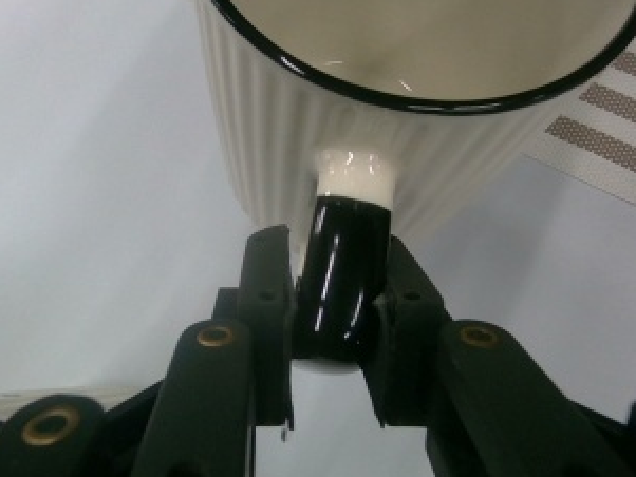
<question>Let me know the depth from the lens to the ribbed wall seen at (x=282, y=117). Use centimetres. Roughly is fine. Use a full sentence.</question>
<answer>Seen from the camera, the ribbed wall seen at (x=282, y=117) lies at a depth of 7 cm.</answer>
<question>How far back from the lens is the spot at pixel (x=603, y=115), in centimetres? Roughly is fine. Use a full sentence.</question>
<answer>The spot at pixel (x=603, y=115) appears at a camera distance of 22 cm.</answer>
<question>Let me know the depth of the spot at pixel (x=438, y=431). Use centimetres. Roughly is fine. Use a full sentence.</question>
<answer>From the viewpoint of this photo, the spot at pixel (x=438, y=431) is 7 cm away.</answer>
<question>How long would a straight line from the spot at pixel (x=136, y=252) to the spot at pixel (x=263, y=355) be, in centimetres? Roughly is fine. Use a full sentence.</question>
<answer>The distance from the spot at pixel (x=136, y=252) to the spot at pixel (x=263, y=355) is 15 cm.</answer>
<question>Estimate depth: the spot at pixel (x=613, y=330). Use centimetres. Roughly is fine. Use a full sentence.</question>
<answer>The range from the camera to the spot at pixel (x=613, y=330) is 19 cm.</answer>
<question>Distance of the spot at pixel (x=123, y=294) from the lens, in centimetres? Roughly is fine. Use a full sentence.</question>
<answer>The range from the camera to the spot at pixel (x=123, y=294) is 20 cm.</answer>
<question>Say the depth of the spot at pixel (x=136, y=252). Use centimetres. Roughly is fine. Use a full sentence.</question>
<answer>Looking through the camera, the spot at pixel (x=136, y=252) is about 20 cm away.</answer>
